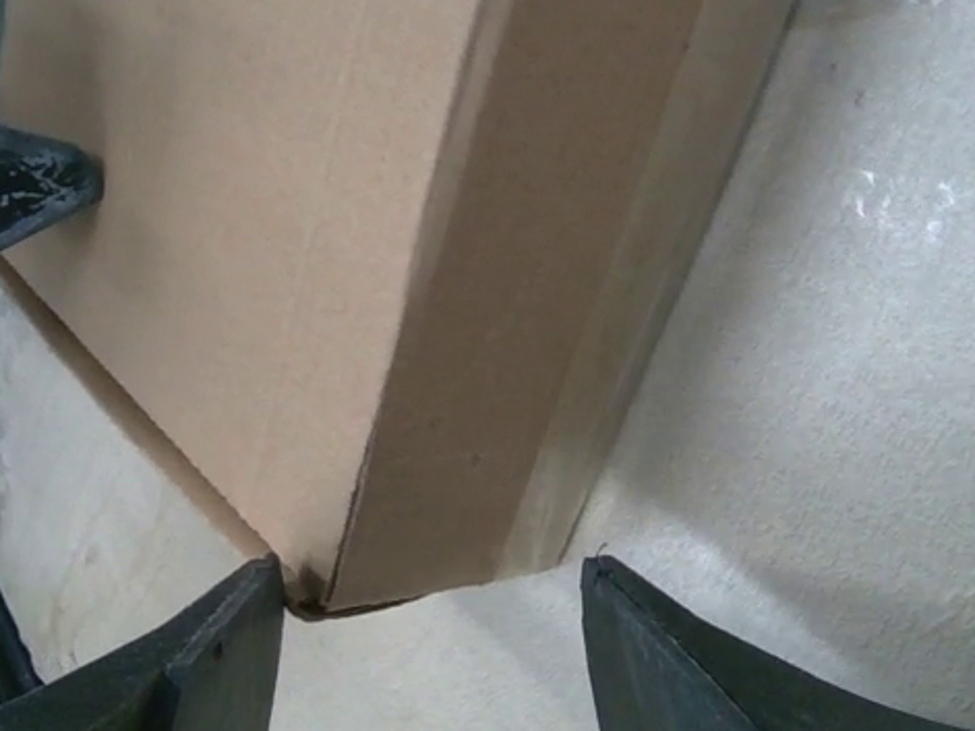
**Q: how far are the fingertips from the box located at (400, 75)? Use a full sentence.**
The straight-line distance between the gripper tips and the box located at (400, 75) is 0.07m.

